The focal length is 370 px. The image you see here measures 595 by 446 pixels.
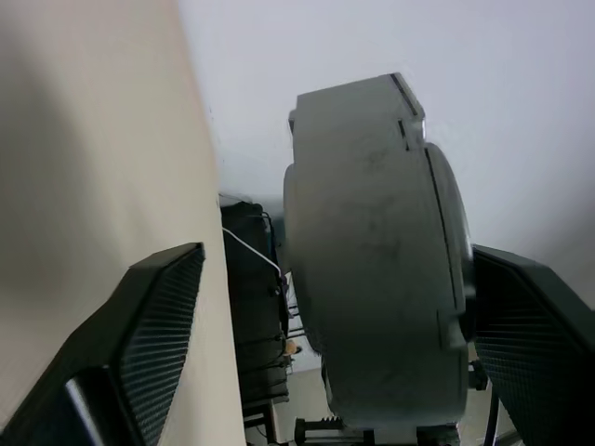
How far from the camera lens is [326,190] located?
8.4cm

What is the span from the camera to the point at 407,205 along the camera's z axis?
7.9 centimetres

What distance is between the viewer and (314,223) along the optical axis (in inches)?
3.20

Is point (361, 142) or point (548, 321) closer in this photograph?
point (548, 321)

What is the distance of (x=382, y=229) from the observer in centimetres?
7.8

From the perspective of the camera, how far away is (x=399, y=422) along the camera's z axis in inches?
3.47

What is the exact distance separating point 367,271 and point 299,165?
3.0 cm

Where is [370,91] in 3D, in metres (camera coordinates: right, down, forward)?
(0.018, -0.037, 0.103)

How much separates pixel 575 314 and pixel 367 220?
4.0 centimetres

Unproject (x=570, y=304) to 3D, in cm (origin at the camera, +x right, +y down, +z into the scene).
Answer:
(4.7, 1.4, 6.5)

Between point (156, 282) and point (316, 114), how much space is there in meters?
0.059

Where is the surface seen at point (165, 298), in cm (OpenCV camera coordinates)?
(-2.8, 1.6, 7.5)

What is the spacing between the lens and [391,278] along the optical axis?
0.251ft

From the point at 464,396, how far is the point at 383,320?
28mm

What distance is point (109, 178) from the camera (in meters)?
0.241

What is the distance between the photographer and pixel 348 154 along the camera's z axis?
0.088 m

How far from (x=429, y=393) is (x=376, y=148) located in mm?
57

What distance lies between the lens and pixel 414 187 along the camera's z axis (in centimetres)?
8.0

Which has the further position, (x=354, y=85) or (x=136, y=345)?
(x=354, y=85)

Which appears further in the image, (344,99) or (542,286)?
(344,99)

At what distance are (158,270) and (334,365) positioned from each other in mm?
43
